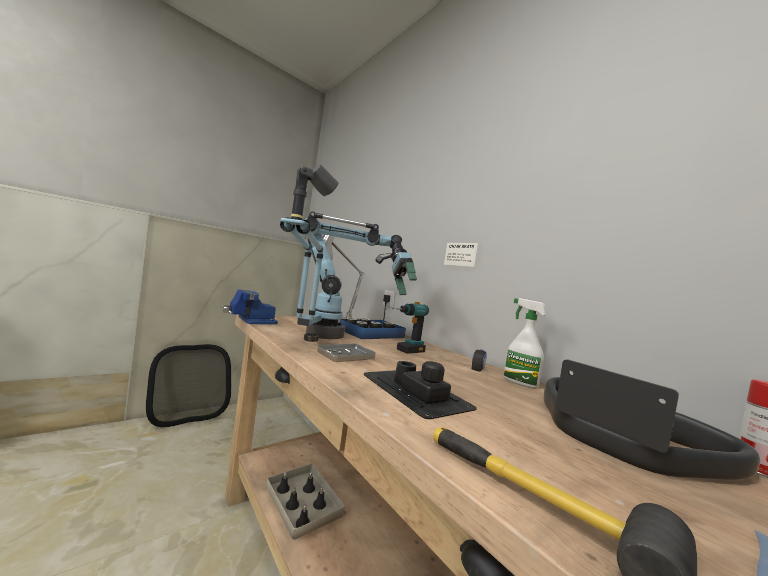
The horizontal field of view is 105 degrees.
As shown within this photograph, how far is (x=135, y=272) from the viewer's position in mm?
1831

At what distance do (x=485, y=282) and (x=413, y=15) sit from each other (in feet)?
5.119

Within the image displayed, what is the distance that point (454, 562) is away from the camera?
46.4 cm

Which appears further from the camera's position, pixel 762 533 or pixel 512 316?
pixel 512 316

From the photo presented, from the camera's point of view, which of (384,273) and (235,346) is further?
(235,346)

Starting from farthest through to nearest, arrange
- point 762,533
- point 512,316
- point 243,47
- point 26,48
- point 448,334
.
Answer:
point 243,47 > point 26,48 > point 448,334 > point 512,316 > point 762,533

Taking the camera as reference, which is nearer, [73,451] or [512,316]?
[512,316]

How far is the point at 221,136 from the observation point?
2041 mm

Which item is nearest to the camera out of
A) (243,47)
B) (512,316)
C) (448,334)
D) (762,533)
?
(762,533)

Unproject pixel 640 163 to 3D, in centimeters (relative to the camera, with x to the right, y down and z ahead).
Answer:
(73.3, -35.6, 84.1)

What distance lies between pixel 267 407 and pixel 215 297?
0.946 meters

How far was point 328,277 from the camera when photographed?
1178mm

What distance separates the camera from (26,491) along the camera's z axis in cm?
128.5

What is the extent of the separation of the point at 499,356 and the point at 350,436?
664 mm

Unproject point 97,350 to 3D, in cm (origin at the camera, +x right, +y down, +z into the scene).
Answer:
(-171.8, 37.5, 176.4)

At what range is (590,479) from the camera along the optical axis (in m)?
0.473

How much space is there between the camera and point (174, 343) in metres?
2.010

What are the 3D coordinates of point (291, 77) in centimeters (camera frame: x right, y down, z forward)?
(-71.8, -163.5, 228.5)

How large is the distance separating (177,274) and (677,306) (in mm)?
2466

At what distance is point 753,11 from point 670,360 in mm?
862

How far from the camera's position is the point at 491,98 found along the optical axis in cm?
123.6

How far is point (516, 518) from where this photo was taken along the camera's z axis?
0.366m

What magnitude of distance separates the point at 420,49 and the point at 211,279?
1.959 meters
